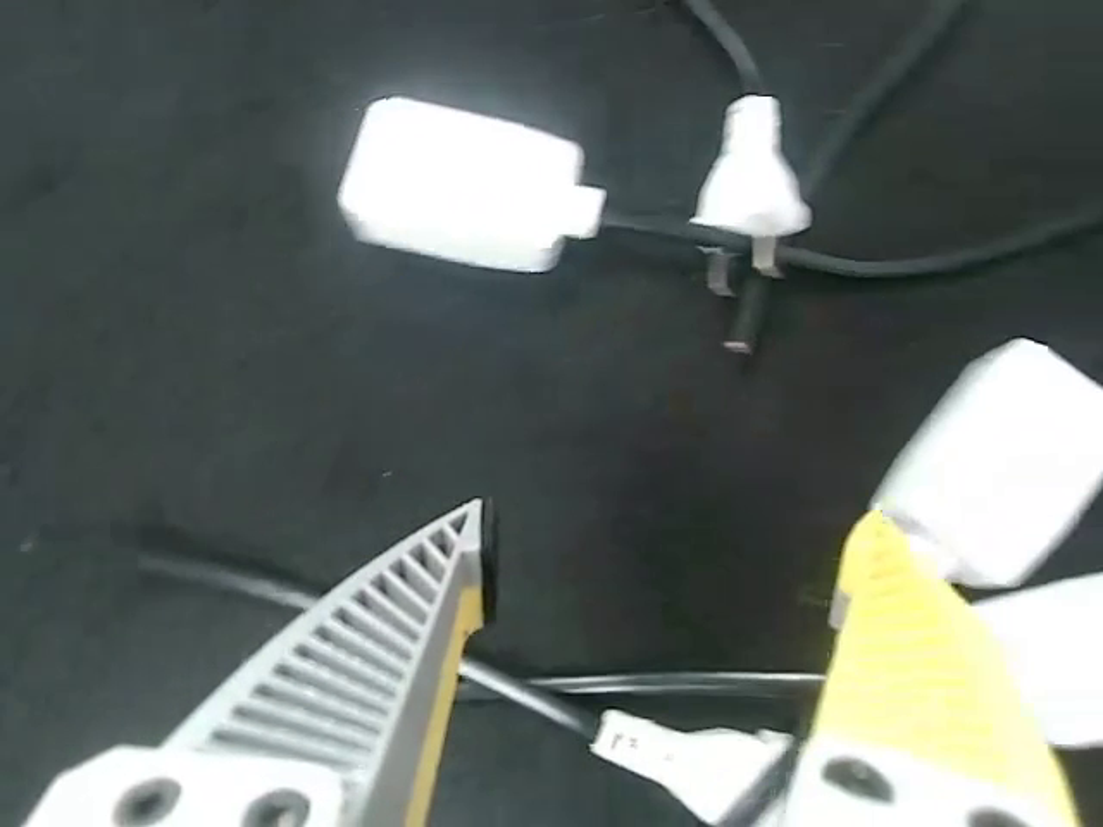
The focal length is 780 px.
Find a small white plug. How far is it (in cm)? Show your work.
Location: (707, 767)
Opposite edges: (600, 758), (755, 779)
Size in pixels = √((755 − 600)² + (779 − 758)²) = 156 px
True size ≈ 3.2 cm
Depth = focal length × true size / size in pixels = 780 × 3.2 / 156 = 16.0 cm
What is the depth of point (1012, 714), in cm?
8.3
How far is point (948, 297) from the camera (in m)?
0.192
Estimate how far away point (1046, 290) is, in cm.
19.2
